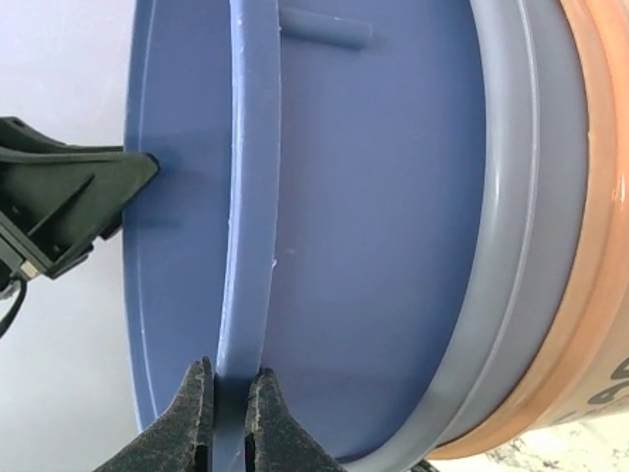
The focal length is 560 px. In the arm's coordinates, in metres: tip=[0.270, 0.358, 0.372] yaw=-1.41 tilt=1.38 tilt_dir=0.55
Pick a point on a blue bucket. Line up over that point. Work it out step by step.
Blue bucket: at (308, 99)
Spot straight below the gripper: (327, 383)
Gap right in the image ≈ 0.035 m (as if seen from straight overhead; perspective puts the point's pixel left of the landing spot)
Gap up in the image ≈ 0.064 m
Image right, in the arm's axes = (cos(yaw), sin(yaw)) = (cos(-1.41), sin(-1.41)) = (0.160, -0.987)
Image up, in the arm's axes = (-sin(yaw), cos(yaw)) = (0.987, 0.160)
Move = gap right · image right + gap up · image up = 0.035 · (0.160, -0.987) + 0.064 · (0.987, 0.160) = (0.069, -0.024) m
Target = tip + move = (0.270, 0.358) + (0.069, -0.024) = (0.339, 0.334) m
Length of the move = √(0.069² + (-0.024)²) = 0.073 m
Lined up already (within 0.02 m)? 0.073 ≥ 0.02, so no
